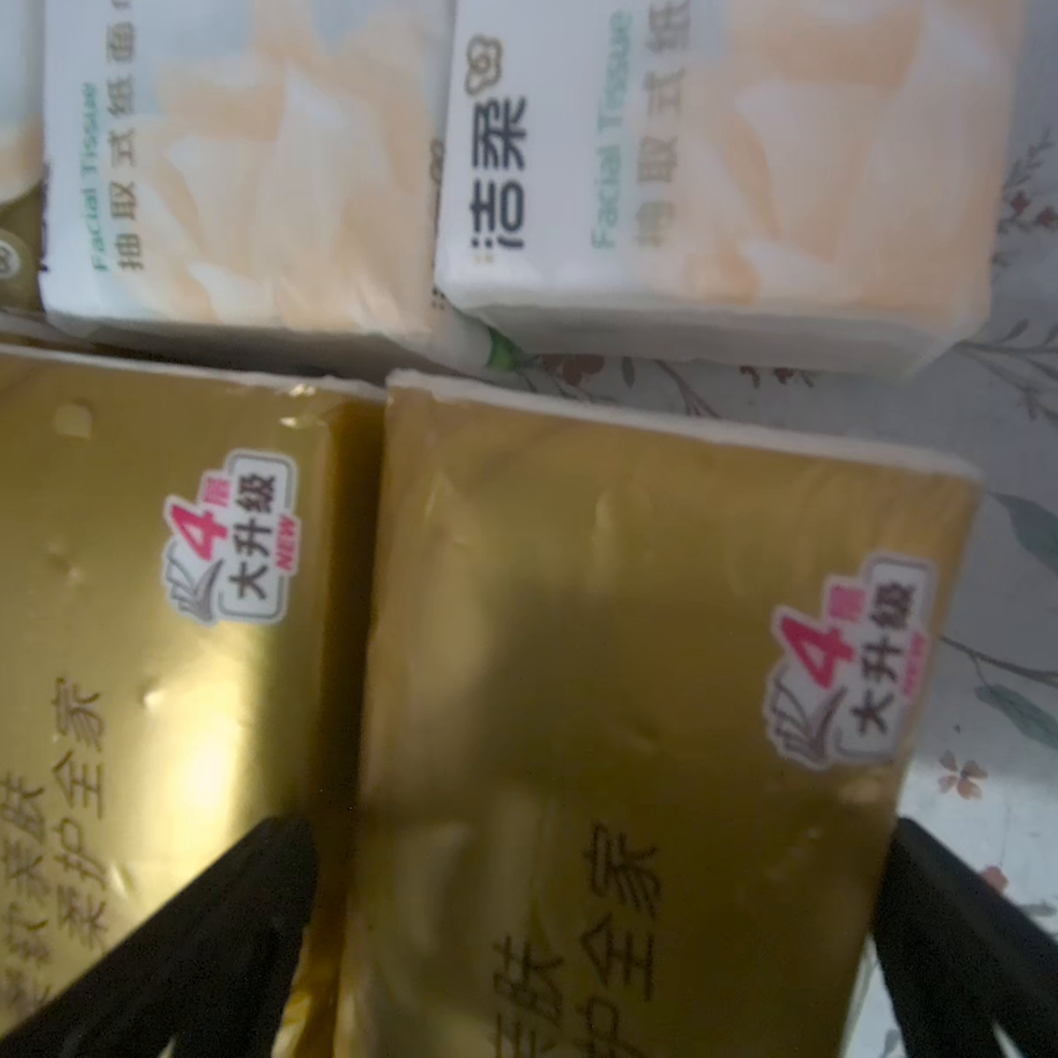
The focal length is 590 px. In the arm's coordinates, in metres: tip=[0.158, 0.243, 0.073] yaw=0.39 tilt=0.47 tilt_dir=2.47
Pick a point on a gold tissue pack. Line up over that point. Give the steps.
Gold tissue pack: pixel (549, 839)
Going straight down, the gripper lands at: (589, 856)
Gap right in the image ≈ -0.002 m
Gap up in the image ≈ 0.011 m
Image right, in the arm's axes = (cos(yaw), sin(yaw)) = (cos(0.39), sin(0.39)) = (0.925, 0.380)
Image up, in the arm's axes = (-sin(yaw), cos(yaw)) = (-0.380, 0.925)
Move = gap right · image right + gap up · image up = -0.002 · (0.925, 0.380) + 0.011 · (-0.380, 0.925) = (-0.006, 0.009) m
Goal = tip + move = (0.158, 0.243) + (-0.006, 0.009) = (0.152, 0.252) m
Length of the move = √((-0.006)² + 0.009²) = 0.011 m
Already lined up (within 0.02 m)? 0.011 < 0.02, so yes
